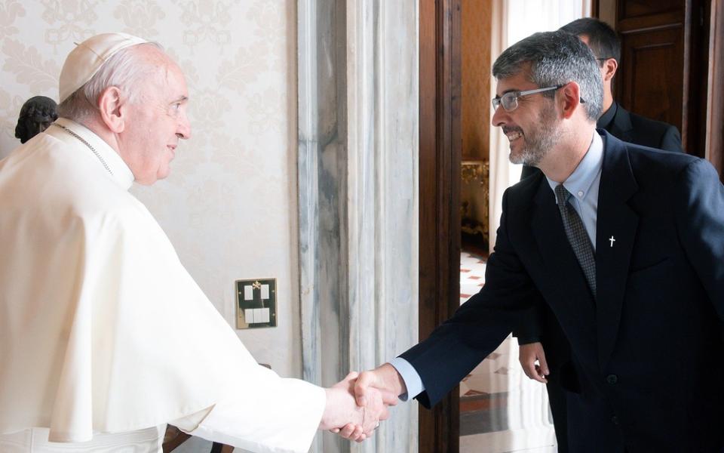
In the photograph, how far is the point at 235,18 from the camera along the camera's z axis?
8.32 ft

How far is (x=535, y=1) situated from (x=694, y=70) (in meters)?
0.93

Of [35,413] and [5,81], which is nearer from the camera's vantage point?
[35,413]

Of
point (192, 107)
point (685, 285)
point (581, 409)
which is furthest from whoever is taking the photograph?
point (192, 107)

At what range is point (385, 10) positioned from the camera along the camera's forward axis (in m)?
2.63

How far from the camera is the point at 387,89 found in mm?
2666

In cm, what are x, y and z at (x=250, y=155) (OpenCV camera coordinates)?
(-40, -25, 261)

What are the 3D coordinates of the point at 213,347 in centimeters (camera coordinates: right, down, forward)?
(-31, 25, 149)

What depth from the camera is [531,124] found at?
199 cm

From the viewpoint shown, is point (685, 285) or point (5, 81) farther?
point (5, 81)

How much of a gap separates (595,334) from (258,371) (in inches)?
35.2

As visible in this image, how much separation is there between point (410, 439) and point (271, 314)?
776 mm

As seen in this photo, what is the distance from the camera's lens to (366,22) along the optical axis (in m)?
2.59

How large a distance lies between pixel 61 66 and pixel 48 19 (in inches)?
6.2

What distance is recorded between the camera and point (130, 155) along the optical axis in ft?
5.40

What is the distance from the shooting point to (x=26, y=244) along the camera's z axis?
4.64 feet

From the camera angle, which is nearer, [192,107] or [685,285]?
[685,285]

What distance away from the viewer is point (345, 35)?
2.59 meters

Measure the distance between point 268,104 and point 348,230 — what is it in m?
0.54

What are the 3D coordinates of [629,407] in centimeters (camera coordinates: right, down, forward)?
(69, 46, 186)

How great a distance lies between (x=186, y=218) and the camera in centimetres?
257

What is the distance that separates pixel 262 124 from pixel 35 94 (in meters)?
0.75

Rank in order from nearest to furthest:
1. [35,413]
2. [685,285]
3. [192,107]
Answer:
1. [35,413]
2. [685,285]
3. [192,107]
